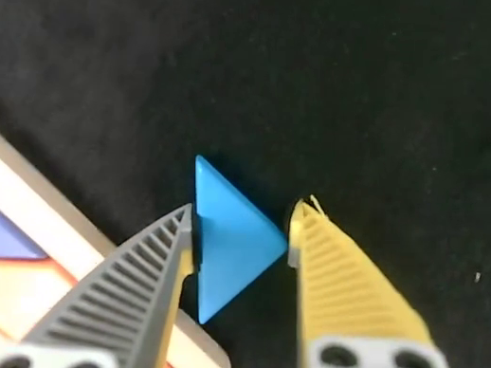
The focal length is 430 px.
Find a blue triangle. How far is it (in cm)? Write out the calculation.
Position in the image: (233, 243)
Opposite edges: (198, 240), (284, 236)
Apparent span = √((284 - 198)² + (240 - 236)²) = 86 px
Physical span ≈ 2.2 cm
Depth = focal length × physical span / apparent span = 430 × 2.2 / 86 = 11.0 cm
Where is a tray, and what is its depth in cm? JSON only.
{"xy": [33, 214], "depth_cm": 10.7}
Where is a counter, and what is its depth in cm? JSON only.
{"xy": [355, 44], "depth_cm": 10.2}
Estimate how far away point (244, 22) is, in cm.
9.8
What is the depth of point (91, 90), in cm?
10.1
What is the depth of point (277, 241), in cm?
11.1
